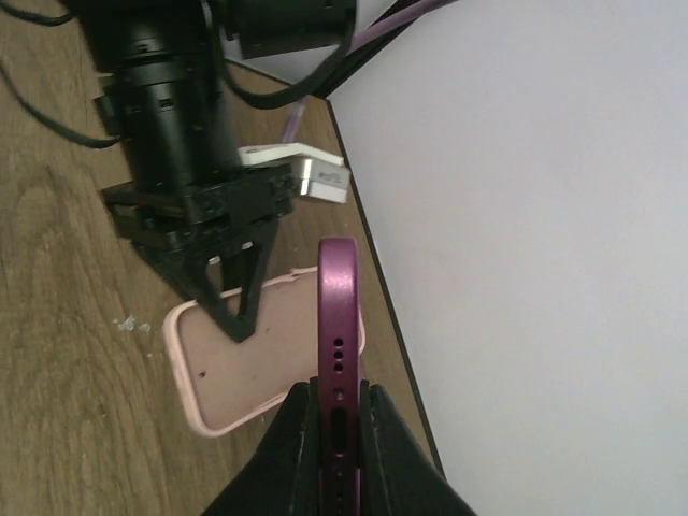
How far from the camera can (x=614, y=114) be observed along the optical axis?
1.550 feet

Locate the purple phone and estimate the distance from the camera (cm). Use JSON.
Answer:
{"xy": [337, 317], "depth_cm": 8.1}

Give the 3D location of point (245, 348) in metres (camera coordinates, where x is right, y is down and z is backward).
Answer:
(-0.060, 0.057, -0.263)

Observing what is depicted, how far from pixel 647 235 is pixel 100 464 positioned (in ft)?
1.84

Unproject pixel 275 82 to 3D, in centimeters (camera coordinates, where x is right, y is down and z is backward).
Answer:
(-10.2, -27.1, -64.5)

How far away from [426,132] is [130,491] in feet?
1.86

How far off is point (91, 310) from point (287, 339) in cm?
17.7

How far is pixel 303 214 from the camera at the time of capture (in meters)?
0.58

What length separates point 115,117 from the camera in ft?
0.63

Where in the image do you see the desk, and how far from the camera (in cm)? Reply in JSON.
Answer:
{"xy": [65, 323], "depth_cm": 32.6}

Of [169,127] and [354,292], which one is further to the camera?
[169,127]

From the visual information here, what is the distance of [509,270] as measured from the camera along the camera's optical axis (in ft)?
1.81

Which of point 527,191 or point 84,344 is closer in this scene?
point 84,344

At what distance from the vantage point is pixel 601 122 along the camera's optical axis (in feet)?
1.58

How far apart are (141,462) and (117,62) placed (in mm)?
295

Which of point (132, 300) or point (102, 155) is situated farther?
point (102, 155)

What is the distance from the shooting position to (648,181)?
451 millimetres

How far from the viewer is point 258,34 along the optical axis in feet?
0.64

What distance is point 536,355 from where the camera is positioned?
528mm
